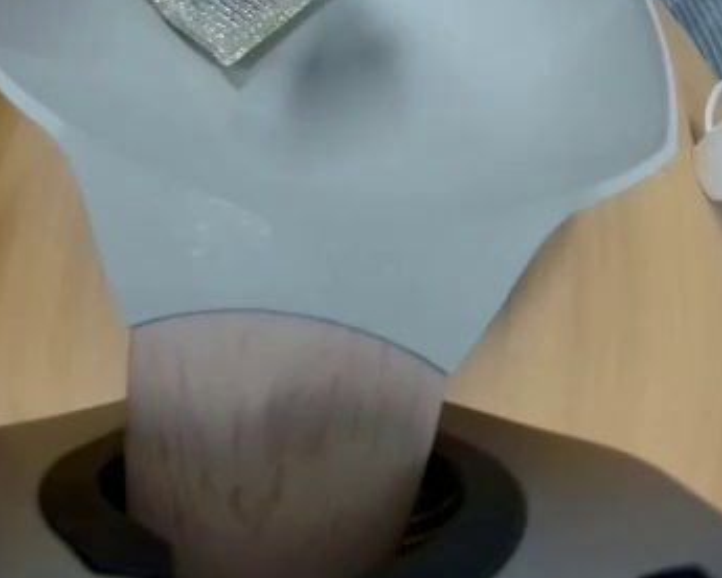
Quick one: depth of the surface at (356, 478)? about 0.07 m
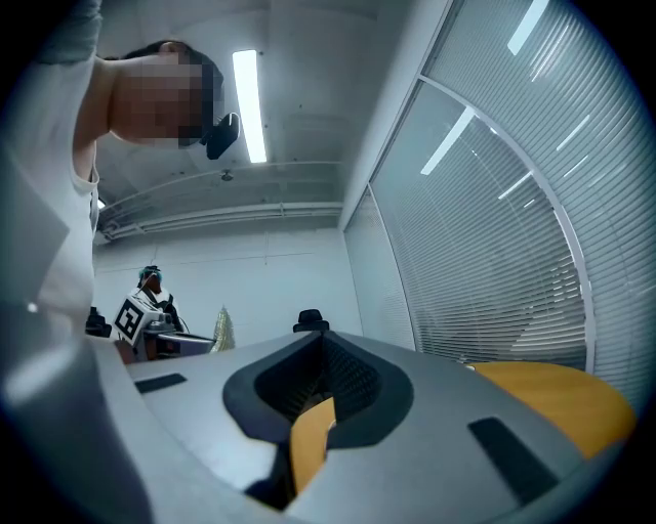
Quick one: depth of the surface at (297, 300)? about 2.41 m
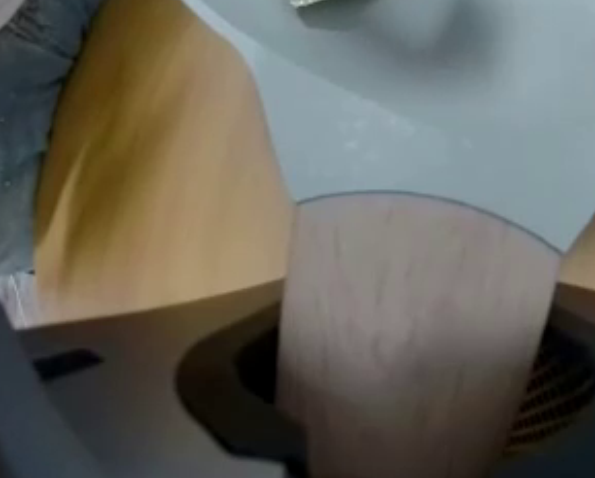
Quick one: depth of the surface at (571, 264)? about 0.12 m
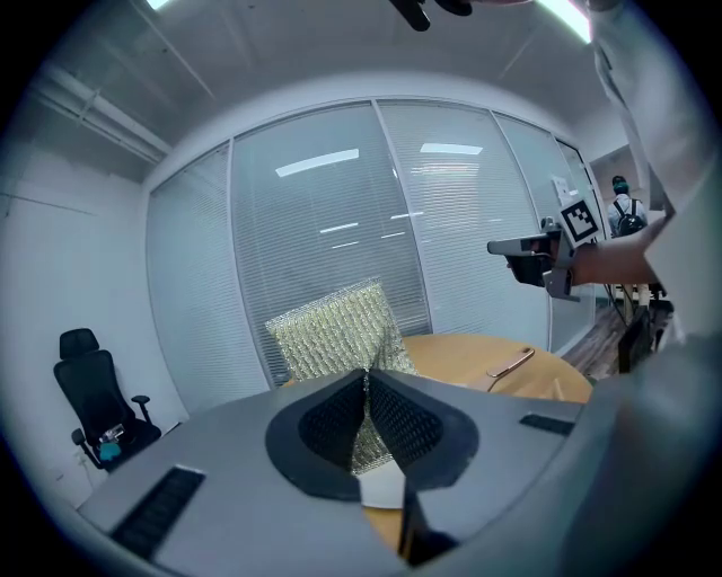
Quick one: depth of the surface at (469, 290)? about 0.98 m
